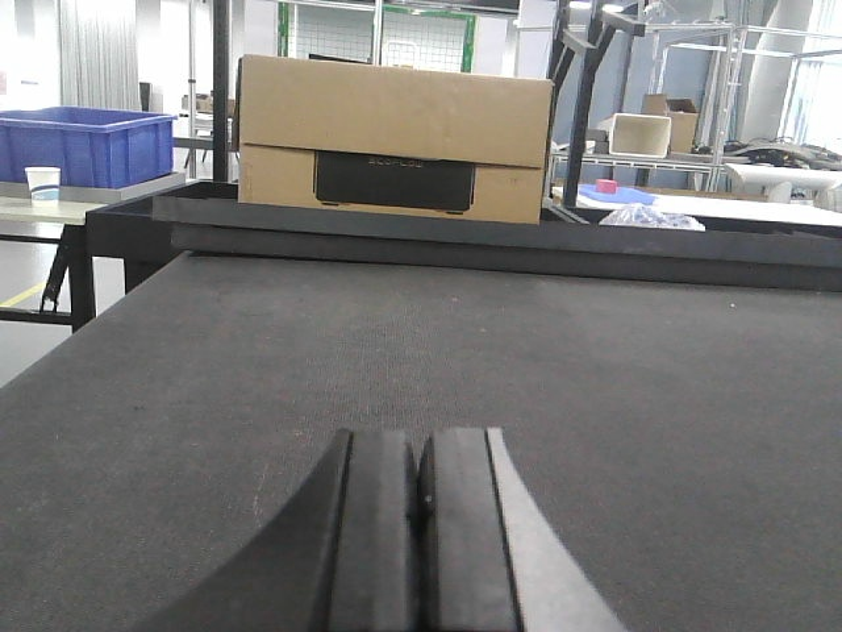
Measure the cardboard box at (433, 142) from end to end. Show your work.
Actual span ≈ 44.0 cm
Edges: (240, 128), (544, 151)
Span in the image = √((544 - 240)² + (151 - 128)²) = 305 px
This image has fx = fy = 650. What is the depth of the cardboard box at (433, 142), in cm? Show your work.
Depth = focal length × actual span / span in the image = 650 × 44.0 / 305 = 93.8 cm
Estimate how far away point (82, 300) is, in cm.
131.9
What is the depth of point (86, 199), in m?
1.40
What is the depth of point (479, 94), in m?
0.93
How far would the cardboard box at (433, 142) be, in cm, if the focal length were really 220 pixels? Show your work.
Depth = focal length × actual span / span in the image = 220 × 44.0 / 305 = 31.7 cm
